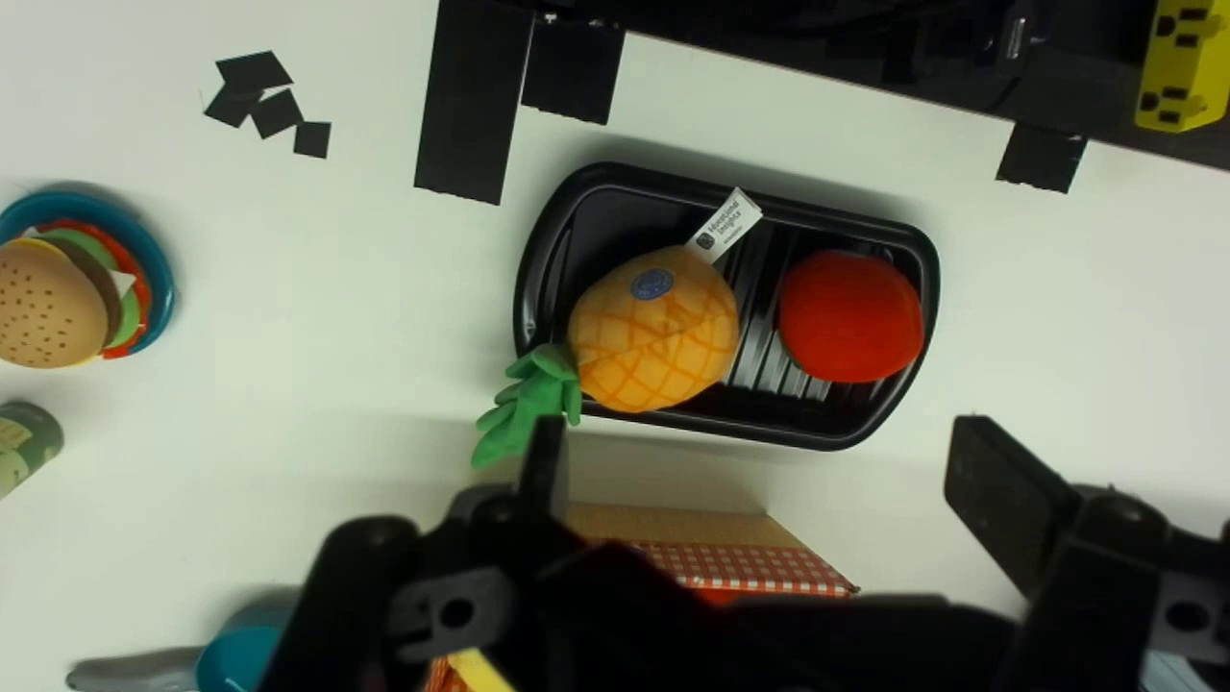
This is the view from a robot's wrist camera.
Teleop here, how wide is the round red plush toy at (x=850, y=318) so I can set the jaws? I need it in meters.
0.079 meters
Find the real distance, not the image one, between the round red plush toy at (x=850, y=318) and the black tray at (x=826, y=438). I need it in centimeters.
10.9 centimeters
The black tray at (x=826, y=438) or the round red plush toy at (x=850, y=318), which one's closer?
The round red plush toy
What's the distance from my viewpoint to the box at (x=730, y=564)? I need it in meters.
0.430 meters
